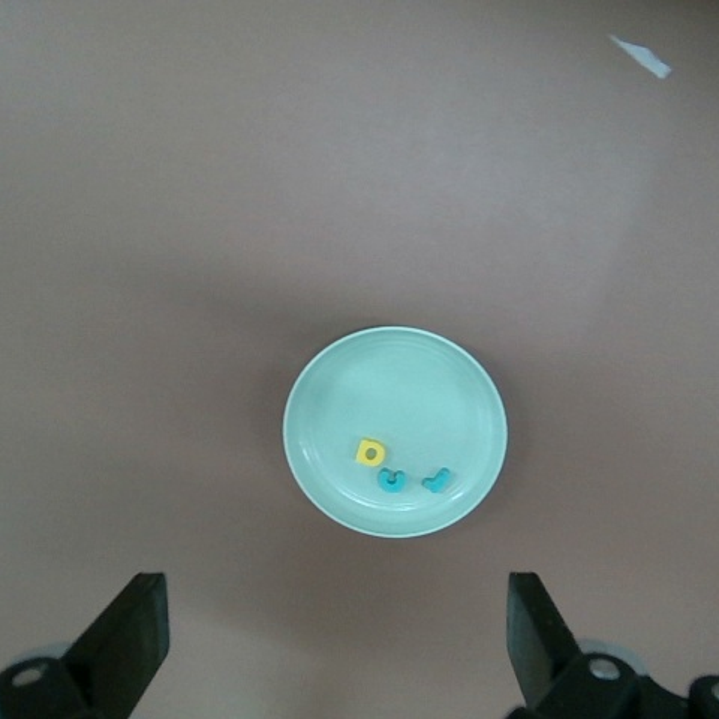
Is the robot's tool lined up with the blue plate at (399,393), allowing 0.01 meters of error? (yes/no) No
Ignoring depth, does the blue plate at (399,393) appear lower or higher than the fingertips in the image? Higher
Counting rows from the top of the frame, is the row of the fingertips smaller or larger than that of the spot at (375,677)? Smaller
